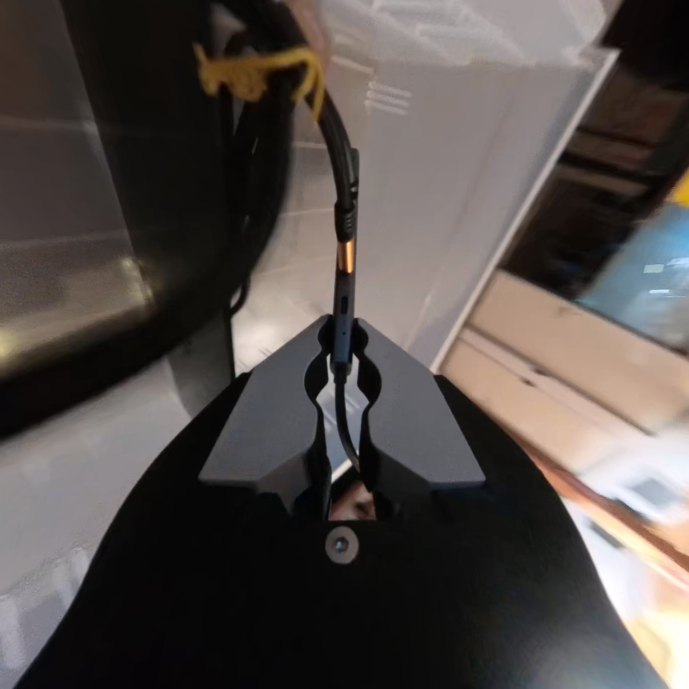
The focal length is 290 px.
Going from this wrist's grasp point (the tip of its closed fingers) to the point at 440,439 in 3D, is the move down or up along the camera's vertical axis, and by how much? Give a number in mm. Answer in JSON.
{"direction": "down", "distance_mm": 38}

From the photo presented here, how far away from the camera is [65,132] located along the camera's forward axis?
90mm

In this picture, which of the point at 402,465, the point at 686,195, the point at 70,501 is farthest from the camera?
the point at 686,195

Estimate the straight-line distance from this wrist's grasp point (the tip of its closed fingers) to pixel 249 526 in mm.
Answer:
112

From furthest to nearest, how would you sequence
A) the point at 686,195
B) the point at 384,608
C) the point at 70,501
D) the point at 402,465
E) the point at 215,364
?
1. the point at 686,195
2. the point at 70,501
3. the point at 215,364
4. the point at 402,465
5. the point at 384,608

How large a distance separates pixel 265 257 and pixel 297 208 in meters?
0.034

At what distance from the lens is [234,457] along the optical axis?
69 mm

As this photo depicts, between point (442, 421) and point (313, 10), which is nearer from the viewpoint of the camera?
point (442, 421)

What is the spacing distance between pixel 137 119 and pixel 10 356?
0.104m

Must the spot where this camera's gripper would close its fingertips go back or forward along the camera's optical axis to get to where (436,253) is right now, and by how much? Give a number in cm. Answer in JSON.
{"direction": "forward", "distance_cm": 3.0}

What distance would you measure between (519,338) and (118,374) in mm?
4538

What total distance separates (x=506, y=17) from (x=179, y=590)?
0.444 ft

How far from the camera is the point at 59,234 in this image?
0.341 feet

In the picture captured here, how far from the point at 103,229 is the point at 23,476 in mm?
132

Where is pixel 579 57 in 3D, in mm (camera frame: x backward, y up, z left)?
(-105, 104, -85)

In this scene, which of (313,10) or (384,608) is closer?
(384,608)

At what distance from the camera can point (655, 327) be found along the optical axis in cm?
290.8

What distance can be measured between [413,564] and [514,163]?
164 mm

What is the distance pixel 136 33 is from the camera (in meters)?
0.067

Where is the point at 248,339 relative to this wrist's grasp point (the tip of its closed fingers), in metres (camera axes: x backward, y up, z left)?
(-0.051, -0.010, 0.068)

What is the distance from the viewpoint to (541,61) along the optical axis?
0.081 metres

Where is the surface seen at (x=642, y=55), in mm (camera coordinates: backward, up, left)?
(-1188, 1189, -1223)

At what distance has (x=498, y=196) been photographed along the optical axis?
5.70 inches

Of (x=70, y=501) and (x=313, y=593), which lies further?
(x=70, y=501)

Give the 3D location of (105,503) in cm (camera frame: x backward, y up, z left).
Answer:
(-17.1, -9.4, 14.1)

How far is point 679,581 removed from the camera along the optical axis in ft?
7.935

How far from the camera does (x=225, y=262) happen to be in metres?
0.085
